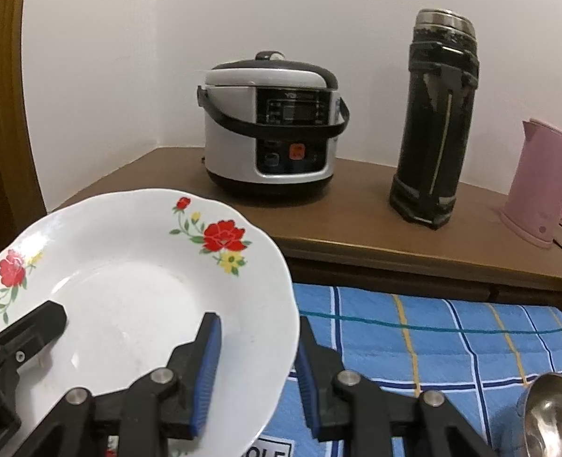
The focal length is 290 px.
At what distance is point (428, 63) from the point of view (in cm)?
30.8

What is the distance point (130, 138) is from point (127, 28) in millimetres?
267

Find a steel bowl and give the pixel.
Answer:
(557, 431)

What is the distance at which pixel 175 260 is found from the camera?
0.510 feet

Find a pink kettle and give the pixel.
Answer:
(548,183)

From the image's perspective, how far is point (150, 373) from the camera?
0.073m

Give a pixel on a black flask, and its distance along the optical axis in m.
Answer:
[435,117], 0.325 m

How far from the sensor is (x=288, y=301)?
11.8cm

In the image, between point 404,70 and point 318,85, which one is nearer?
point 318,85

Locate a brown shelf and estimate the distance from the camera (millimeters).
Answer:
(355,235), 360 millimeters

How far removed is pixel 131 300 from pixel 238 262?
0.205 feet

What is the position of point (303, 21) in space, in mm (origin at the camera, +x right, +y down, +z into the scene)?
(64, -475, 531)

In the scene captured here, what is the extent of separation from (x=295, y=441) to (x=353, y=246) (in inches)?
8.88

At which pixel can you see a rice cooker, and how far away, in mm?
[271,127], 346 mm

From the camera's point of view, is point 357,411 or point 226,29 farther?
point 226,29

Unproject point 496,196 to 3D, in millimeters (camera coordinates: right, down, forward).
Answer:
(591, -99, 619)

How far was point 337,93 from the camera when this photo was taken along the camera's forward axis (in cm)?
38.1

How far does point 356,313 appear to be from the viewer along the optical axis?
0.295 metres

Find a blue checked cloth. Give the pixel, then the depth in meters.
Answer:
(426, 352), 0.250 meters

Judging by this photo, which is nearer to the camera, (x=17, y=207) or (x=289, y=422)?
(x=289, y=422)

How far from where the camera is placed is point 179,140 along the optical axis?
0.701m

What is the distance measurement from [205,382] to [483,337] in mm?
339

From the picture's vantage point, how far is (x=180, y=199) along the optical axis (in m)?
0.168
